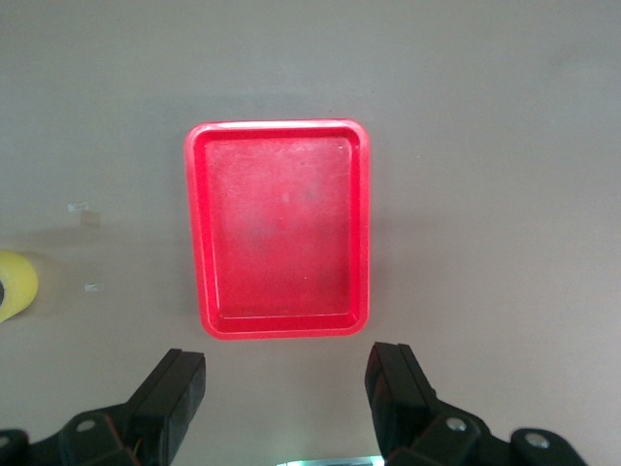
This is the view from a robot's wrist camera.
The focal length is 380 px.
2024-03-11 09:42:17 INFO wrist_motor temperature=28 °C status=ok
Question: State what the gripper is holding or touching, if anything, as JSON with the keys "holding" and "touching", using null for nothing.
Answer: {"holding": null, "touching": null}

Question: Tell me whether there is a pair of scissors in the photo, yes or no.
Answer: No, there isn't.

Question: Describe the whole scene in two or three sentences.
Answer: A red rectangular tray with rounded corners sits empty on a plain grey surface. Two black gripper fingers reach in from the bottom edge, and part of a round yellow object, which looks like a roll of tape, shows at the left edge.

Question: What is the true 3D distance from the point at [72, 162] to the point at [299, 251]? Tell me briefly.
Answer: It's about 370 mm.

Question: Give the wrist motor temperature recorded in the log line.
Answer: 28 °C

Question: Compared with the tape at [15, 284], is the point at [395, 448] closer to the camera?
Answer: Yes

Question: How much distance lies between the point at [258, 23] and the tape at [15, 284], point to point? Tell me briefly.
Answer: roughly 525 mm

